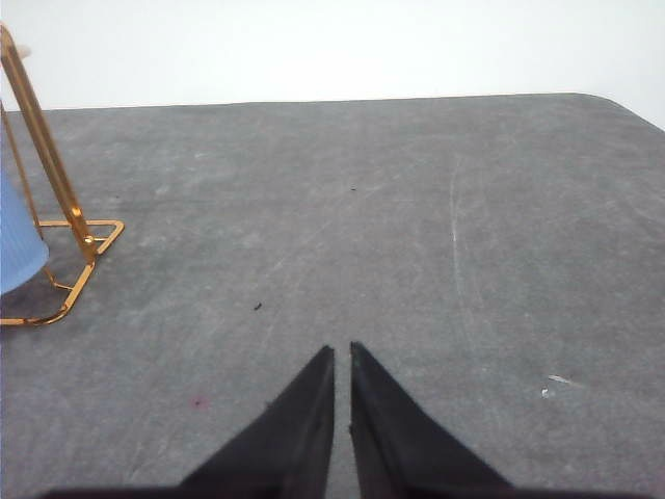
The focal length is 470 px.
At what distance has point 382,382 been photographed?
0.334 ft

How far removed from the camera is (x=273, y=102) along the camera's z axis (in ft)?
2.237

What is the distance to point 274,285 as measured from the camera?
32.9 cm

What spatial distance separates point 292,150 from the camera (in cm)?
53.2

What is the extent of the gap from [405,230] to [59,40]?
0.562 m

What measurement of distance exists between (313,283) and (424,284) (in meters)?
0.078

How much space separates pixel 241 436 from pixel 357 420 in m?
0.031

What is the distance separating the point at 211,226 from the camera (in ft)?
1.304

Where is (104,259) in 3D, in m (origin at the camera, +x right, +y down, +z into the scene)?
(-0.180, 0.008, 0.359)

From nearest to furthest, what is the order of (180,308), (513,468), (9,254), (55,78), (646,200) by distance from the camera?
(513,468) < (9,254) < (180,308) < (646,200) < (55,78)

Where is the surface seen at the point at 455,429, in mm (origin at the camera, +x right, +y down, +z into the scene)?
(56, 89, 231)

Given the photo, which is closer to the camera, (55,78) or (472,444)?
(472,444)

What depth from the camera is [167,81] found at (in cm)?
66.3

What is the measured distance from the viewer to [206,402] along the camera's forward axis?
0.812 feet

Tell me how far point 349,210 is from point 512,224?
0.451 ft

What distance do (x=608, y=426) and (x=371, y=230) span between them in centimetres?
21.4

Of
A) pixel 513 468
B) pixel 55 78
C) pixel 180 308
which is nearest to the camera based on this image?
pixel 513 468

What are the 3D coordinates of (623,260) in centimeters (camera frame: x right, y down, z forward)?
(20.5, 0.9, 34.3)

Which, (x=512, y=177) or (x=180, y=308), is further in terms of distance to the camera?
(x=512, y=177)

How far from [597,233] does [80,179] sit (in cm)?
48.3

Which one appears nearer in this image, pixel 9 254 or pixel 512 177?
pixel 9 254

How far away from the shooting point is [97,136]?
580 mm

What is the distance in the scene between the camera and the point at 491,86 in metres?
0.670
